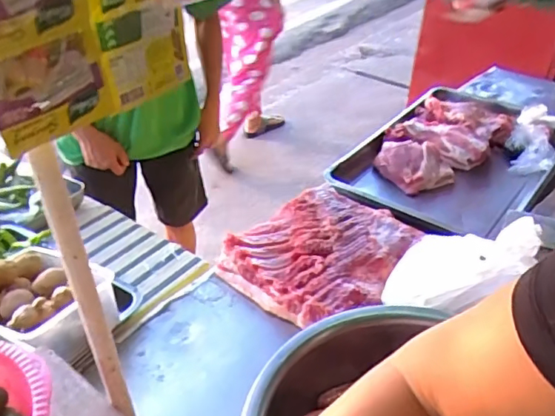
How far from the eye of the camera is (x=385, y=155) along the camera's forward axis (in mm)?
1161

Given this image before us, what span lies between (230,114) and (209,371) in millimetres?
1706

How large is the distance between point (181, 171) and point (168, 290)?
2.108 feet

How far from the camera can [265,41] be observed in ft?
8.031

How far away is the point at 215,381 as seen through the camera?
773 millimetres

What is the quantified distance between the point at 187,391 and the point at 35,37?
1.813 feet

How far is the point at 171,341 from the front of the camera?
2.709 feet

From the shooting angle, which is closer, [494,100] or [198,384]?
[198,384]

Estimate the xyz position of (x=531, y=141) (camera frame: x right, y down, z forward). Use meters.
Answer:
(0.573, -0.150, 1.200)

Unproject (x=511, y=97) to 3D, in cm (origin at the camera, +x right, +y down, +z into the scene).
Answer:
(68.4, -32.3, 155.3)

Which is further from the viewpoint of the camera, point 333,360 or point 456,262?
point 456,262

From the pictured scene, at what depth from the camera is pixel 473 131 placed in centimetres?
124.9

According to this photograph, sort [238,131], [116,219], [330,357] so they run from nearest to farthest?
[330,357]
[116,219]
[238,131]

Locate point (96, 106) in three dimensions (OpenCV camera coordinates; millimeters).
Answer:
(-134, -75, 396)

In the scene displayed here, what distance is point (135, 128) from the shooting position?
123.5 centimetres

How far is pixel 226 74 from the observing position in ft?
8.703

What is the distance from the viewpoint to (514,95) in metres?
1.563

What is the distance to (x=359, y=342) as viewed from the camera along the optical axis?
2.230 feet

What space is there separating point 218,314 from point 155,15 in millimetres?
534

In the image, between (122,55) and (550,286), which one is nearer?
(550,286)

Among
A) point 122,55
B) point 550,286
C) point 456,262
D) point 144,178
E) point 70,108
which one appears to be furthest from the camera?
point 144,178

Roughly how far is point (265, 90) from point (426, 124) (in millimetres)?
1741

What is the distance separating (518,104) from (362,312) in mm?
1104
